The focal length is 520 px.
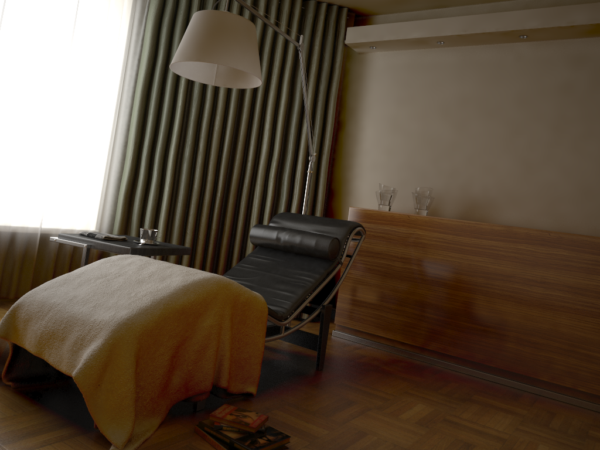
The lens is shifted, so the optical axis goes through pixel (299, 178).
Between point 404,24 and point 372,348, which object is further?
point 404,24

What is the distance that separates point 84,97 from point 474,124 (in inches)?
107

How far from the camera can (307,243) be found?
2860 millimetres

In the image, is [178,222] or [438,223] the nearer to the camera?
[438,223]

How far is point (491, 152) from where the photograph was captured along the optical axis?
3.56 meters

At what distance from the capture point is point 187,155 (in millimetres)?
3795

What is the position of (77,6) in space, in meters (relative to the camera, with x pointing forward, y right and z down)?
(3.41, -1.47, -1.13)

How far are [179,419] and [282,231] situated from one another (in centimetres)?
129

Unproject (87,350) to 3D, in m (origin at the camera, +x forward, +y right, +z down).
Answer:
(1.67, -0.69, 0.55)

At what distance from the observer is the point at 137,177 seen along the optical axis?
3.81m

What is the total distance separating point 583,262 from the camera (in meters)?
2.78

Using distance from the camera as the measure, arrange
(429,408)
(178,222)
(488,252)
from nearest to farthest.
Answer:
(429,408) → (488,252) → (178,222)

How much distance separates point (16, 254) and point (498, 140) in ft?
10.6

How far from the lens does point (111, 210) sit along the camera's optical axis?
377 centimetres

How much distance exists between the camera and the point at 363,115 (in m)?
4.15

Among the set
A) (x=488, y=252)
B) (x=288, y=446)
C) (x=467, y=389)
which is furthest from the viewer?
(x=488, y=252)

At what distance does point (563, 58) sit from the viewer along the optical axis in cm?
338

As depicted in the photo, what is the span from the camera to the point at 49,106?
130 inches

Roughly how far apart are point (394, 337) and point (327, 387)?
0.96 m

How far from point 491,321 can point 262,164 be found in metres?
1.94

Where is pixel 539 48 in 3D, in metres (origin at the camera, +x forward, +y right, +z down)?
(3.47, 1.61, -0.87)

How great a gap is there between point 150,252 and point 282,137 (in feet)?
5.25
